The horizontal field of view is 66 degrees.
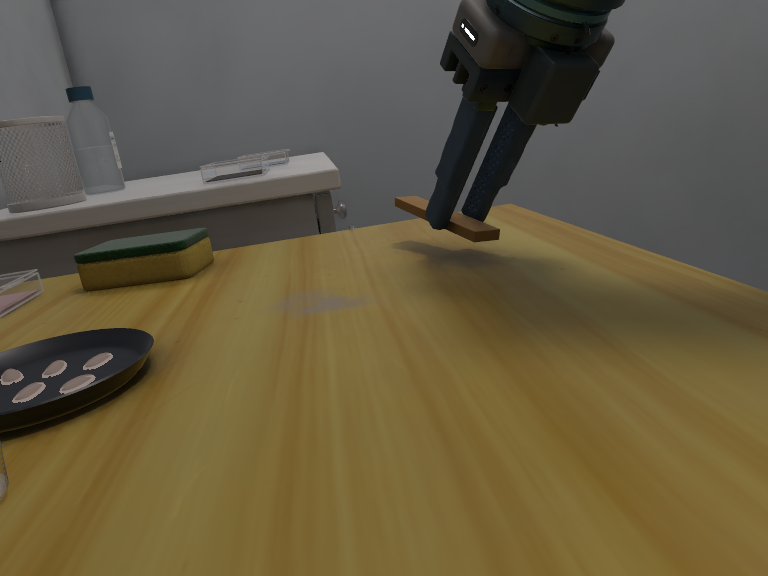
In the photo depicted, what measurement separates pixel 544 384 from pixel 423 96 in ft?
3.649

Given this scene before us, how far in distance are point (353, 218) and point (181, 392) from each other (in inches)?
41.23

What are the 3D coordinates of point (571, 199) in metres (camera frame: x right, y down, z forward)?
(0.424, -0.200, 1.333)

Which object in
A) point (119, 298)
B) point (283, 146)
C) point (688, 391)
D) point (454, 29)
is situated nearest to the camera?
point (688, 391)

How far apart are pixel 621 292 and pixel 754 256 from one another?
1.371 m

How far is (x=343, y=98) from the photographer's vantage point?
1218 millimetres

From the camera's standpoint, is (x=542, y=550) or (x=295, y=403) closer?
(x=542, y=550)

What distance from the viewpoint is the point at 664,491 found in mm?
149

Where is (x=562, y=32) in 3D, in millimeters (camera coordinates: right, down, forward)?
(87, -124, 286)

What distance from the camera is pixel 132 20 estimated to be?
113.4 centimetres

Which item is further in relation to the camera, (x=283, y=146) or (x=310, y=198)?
(x=283, y=146)

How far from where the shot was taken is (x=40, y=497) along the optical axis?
18.8 centimetres

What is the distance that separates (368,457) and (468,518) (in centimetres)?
4.3

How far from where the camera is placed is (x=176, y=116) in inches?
46.72

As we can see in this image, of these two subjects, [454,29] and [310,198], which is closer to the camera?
[454,29]

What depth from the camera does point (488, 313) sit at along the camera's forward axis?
0.972ft

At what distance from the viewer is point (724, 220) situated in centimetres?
139.2

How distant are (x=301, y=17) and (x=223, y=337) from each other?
1.023 m

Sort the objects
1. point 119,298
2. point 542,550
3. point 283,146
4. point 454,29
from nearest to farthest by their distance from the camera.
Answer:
point 542,550
point 454,29
point 119,298
point 283,146

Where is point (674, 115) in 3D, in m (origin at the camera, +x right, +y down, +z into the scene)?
(0.648, -0.385, 1.313)

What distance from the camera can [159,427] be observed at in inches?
8.84

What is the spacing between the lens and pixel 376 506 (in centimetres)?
15.9

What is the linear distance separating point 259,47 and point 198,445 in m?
1.120
